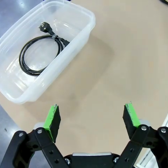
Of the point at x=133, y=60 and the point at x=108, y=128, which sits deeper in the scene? The point at x=133, y=60.
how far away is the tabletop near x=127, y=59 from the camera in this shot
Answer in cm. About 41.4 cm.
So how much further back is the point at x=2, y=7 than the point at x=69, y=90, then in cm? About 140.9 cm.
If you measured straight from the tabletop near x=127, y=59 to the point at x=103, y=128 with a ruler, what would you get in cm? About 24.2 cm.
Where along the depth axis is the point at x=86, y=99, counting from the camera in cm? About 37.8 cm.
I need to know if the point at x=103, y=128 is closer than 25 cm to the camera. No.
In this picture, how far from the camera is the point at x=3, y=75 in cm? About 37.3 cm.
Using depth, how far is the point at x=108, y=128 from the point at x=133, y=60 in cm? About 24.3 cm.
